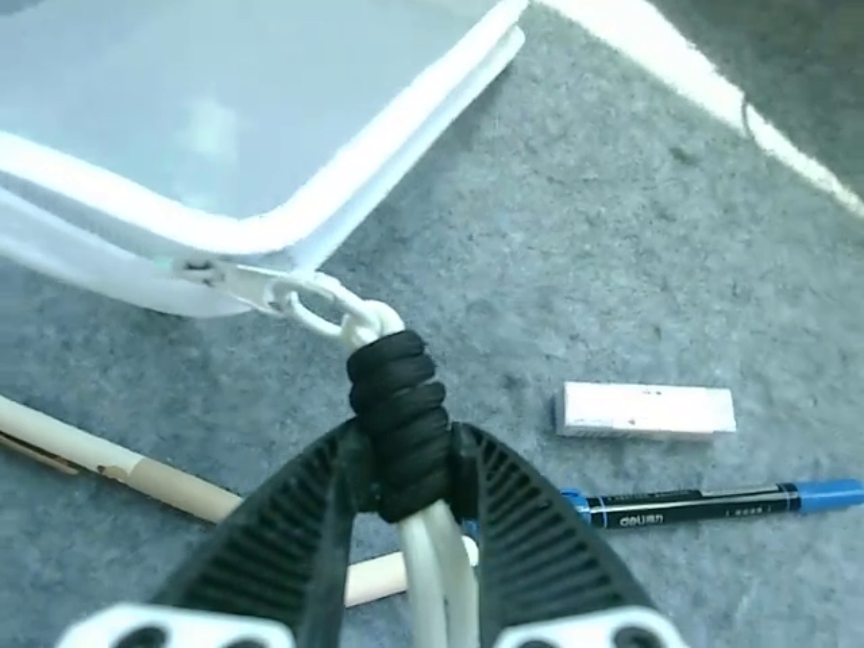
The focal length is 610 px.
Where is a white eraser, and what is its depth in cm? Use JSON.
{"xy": [647, 409], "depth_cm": 21.1}
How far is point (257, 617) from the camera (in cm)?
7.8
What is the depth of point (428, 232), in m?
0.245
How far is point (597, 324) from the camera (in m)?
0.237
